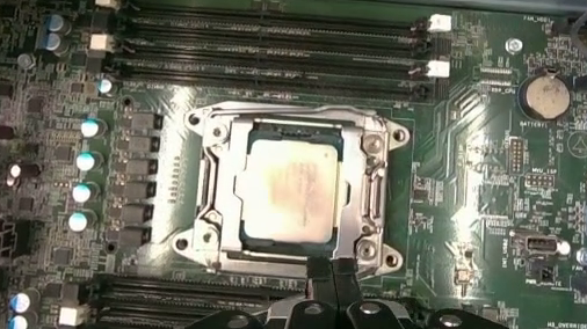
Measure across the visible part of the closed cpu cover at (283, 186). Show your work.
Physical size ≈ 7.5 cm
Endpoints: (278, 276), (289, 106)
Size in the image = √((289 - 278)² + (276 - 106)²) = 170 px
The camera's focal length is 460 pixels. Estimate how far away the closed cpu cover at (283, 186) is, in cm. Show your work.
Distance from the camera = focal length × physical size / size in the image = 460 × 7.5 / 170 = 20.3 cm
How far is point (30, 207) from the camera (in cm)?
20.6
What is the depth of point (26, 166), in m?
0.20
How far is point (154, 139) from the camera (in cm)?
20.7
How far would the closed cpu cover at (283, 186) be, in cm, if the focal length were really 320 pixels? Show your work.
Distance from the camera = focal length × physical size / size in the image = 320 × 7.5 / 170 = 14.1 cm
